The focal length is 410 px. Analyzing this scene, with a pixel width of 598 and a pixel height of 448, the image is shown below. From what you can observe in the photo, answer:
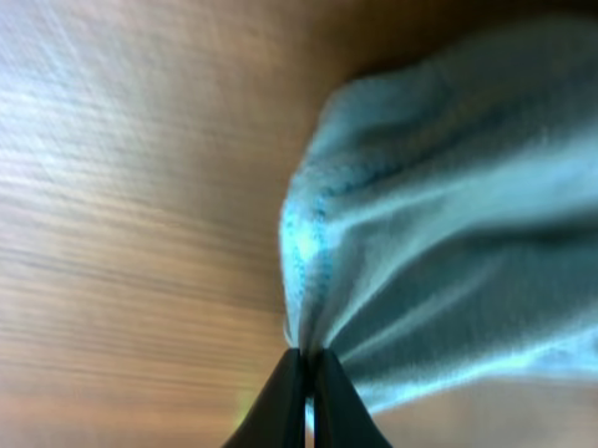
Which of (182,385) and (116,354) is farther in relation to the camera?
(182,385)

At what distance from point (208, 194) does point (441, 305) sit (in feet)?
0.246

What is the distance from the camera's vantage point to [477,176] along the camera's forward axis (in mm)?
87

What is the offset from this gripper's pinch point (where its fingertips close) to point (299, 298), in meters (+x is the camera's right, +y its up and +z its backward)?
(-0.002, 0.015, -0.010)

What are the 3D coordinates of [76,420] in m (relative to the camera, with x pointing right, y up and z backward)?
(-0.102, -0.090, -0.187)

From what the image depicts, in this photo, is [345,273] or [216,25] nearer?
[216,25]

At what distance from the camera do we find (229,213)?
10.2cm

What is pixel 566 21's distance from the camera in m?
0.071

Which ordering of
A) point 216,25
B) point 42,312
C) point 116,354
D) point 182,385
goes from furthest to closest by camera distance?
point 182,385 → point 116,354 → point 42,312 → point 216,25

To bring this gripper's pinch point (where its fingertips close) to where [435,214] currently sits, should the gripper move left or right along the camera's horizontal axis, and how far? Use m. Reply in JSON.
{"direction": "right", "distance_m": 0.030}

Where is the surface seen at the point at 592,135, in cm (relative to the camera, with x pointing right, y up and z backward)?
(6.2, 1.9, -8.2)

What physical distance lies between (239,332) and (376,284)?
0.060m

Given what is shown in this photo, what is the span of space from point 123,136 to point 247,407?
152 mm

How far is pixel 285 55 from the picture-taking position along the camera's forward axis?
0.246 ft

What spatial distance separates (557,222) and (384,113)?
0.061m

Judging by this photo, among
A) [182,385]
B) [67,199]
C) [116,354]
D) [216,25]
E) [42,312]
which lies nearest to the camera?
[216,25]

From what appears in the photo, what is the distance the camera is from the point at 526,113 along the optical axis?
80mm

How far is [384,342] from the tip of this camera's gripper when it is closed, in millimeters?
39

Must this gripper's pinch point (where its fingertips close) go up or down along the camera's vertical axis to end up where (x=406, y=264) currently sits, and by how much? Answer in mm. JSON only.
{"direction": "up", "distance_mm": 23}

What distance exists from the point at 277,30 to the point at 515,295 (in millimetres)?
102

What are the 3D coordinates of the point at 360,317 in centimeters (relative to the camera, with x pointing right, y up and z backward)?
(1.7, -2.7, -11.4)

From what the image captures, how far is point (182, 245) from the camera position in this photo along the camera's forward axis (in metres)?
0.110

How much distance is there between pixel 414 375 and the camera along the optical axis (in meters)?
0.138

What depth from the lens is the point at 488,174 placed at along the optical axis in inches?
3.43

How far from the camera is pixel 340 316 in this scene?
10.5 cm

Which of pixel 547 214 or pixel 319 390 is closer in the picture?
pixel 319 390
